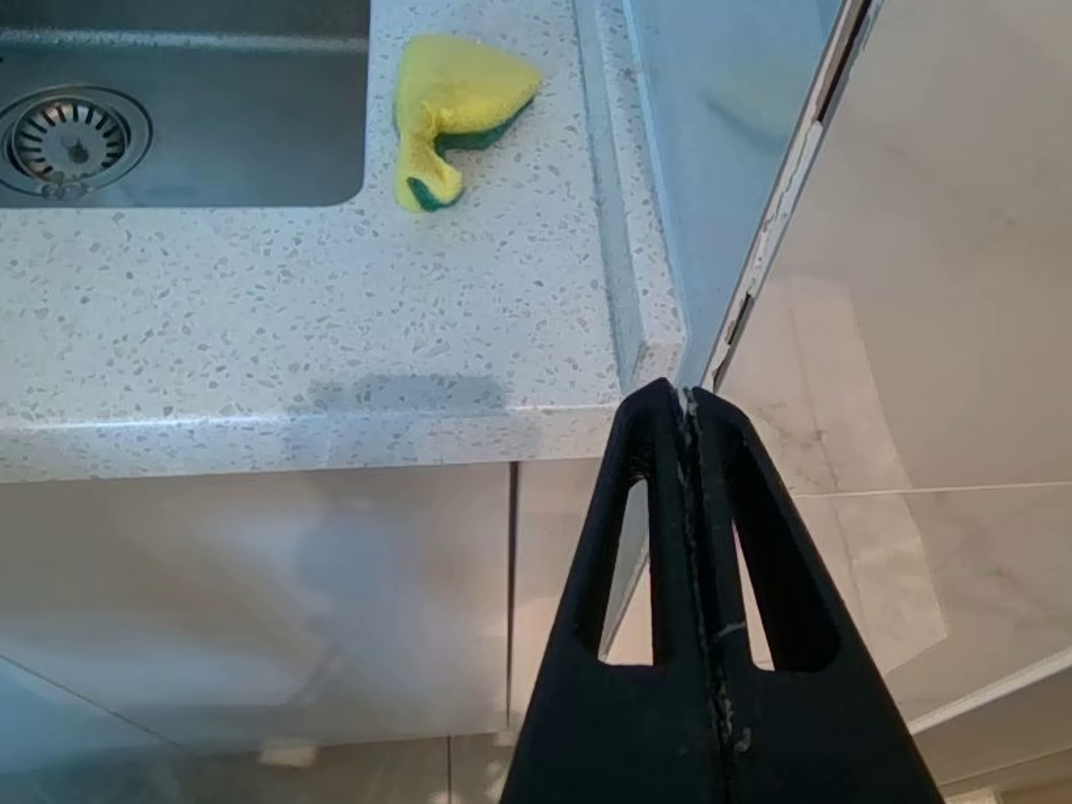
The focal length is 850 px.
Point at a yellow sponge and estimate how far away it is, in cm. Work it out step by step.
Location: (467, 87)
Edges: (397, 84), (482, 147)
Span in pixels = sqrt((482 - 397)^2 + (147 - 84)^2) = 106 px
True span: about 4.1 cm
Depth = focal length * true span / span in pixels = 850 * 4.1 / 106 = 32.9 cm
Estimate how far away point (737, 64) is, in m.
0.212
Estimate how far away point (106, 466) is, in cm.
29.0
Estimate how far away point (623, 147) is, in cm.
30.6
